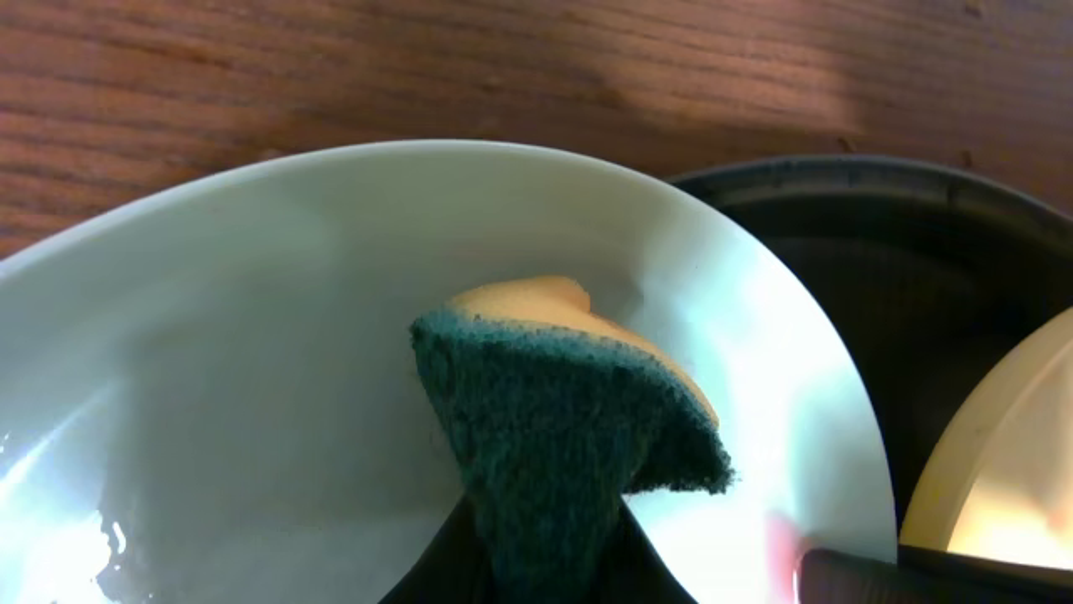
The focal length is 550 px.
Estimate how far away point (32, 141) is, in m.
0.097
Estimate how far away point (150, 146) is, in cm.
10.2
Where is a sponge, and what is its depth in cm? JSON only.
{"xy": [579, 420], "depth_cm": 6.7}
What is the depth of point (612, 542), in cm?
6.7
